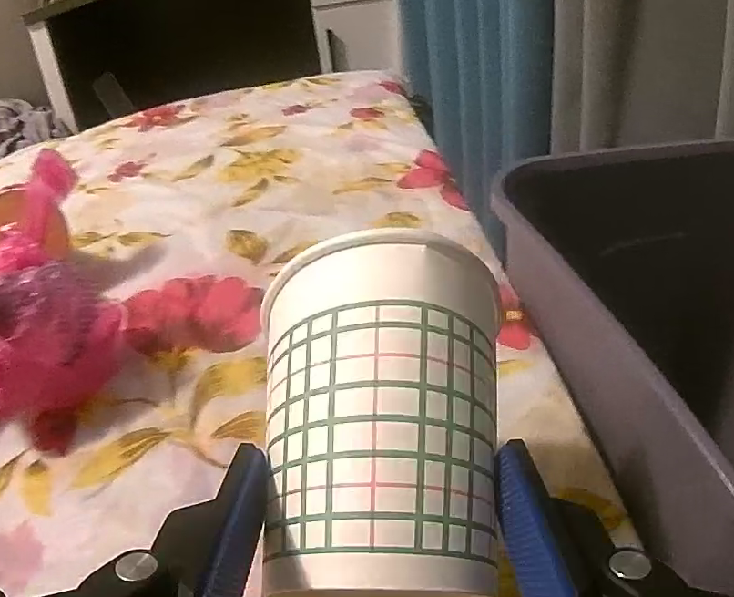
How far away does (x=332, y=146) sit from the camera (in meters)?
0.420

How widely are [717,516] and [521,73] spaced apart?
1.582 ft

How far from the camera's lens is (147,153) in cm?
47.3

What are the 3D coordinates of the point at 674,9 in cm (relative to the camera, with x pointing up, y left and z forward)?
(21.2, -22.0, 32.5)

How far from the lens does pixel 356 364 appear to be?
11.2 cm

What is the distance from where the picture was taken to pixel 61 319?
210 mm

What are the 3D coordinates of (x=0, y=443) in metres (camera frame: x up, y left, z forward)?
(-0.065, 0.172, 0.217)

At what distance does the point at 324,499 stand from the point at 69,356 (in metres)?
0.167

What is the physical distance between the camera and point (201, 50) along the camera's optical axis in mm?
1427

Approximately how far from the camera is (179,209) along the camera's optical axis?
37.1 cm

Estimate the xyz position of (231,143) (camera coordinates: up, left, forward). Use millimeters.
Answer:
(131, 114, 456)

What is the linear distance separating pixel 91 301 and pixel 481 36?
0.636 metres

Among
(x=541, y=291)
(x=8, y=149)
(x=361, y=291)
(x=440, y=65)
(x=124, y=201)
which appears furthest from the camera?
(x=8, y=149)

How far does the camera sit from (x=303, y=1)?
4.092ft

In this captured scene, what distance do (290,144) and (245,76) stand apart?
1.161 meters

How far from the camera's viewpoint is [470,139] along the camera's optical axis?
86.9 centimetres

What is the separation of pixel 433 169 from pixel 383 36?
1052 mm

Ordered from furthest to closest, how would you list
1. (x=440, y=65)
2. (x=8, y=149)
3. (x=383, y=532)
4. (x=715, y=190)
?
1. (x=8, y=149)
2. (x=440, y=65)
3. (x=715, y=190)
4. (x=383, y=532)

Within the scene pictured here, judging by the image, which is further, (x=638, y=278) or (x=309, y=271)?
(x=638, y=278)

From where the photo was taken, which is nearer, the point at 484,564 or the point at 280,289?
the point at 484,564

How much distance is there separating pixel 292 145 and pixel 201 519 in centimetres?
38.1

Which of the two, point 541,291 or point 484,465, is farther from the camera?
point 541,291

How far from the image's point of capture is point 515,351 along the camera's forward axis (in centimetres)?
22.9
